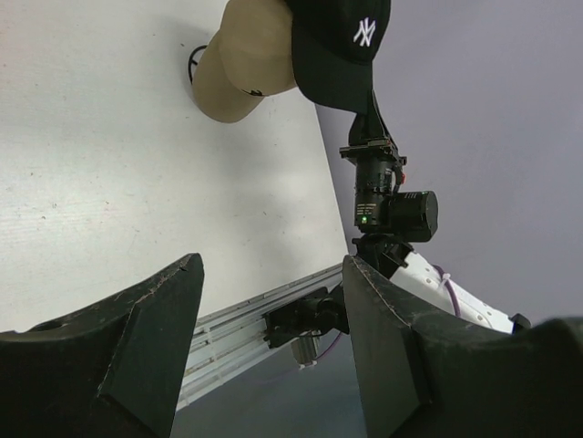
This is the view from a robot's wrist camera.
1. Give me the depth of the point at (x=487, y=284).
0.772 meters.
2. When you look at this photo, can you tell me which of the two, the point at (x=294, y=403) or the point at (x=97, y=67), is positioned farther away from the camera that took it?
The point at (x=294, y=403).
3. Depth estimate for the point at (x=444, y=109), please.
0.787 meters.
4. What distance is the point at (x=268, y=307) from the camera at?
0.696 meters.
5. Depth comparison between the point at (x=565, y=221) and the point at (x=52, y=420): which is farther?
The point at (x=565, y=221).
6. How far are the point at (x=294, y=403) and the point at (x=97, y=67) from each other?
0.685 meters.
